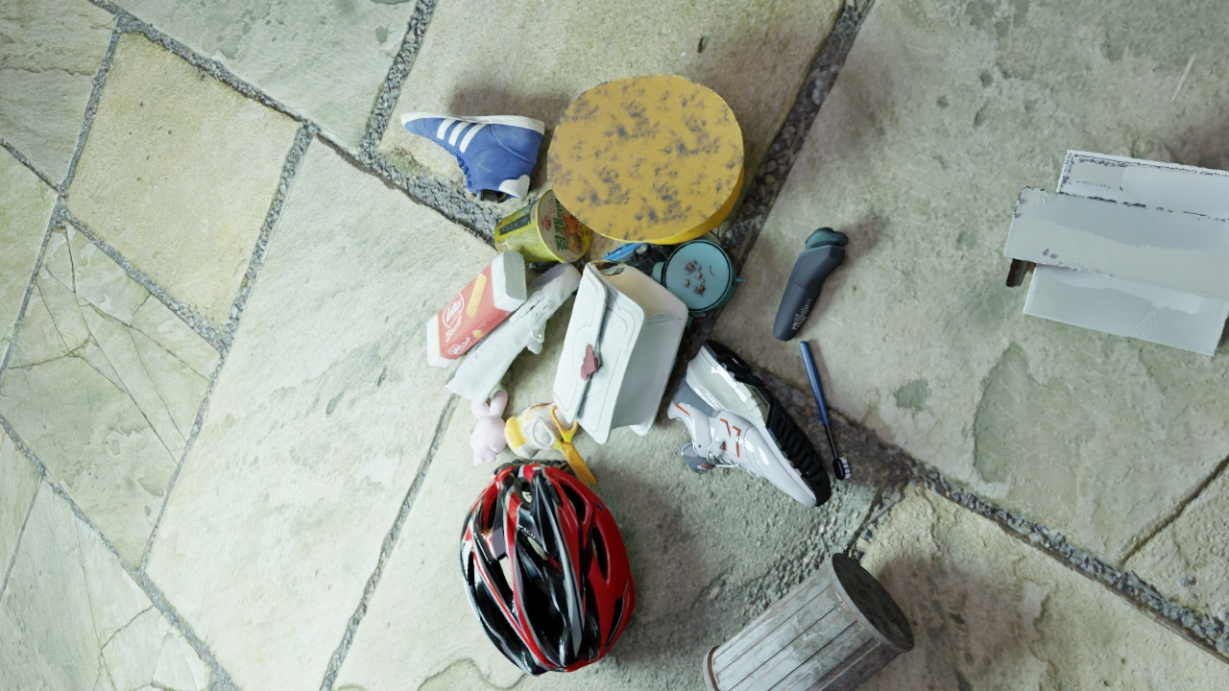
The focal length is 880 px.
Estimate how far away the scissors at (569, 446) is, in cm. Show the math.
Edges: (554, 405), (582, 481)
Actual span parallel to the image plane: about 10.7 cm
Apparent span = sqrt((582 - 554)^2 + (481 - 405)^2) = 81 px
Distance = focal length * actual span / apparent span = 880 * 10.7 / 81 = 116.2 cm
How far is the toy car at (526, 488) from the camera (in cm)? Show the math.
Edges: (493, 472), (574, 474)
Actual span parallel to the image plane: about 11.1 cm
Apparent span = sqrt((574 - 493)^2 + (474 - 472)^2) = 81 px
Distance = focal length * actual span / apparent span = 880 * 11.1 / 81 = 120.6 cm
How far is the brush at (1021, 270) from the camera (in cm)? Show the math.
Edges: (1018, 258), (1010, 288)
Actual span parallel to the image plane: about 3.0 cm
Apparent span = sqrt((1018 - 1010)^2 + (288 - 258)^2) = 31 px
Distance = focal length * actual span / apparent span = 880 * 3.0 / 31 = 85.2 cm
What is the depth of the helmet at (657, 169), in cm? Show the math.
Edges: (547, 158), (745, 158)
Actual span parallel to the image plane: about 24.2 cm
Apparent span = 745 - 547 = 198 px
Distance = focal length * actual span / apparent span = 880 * 24.2 / 198 = 107.6 cm
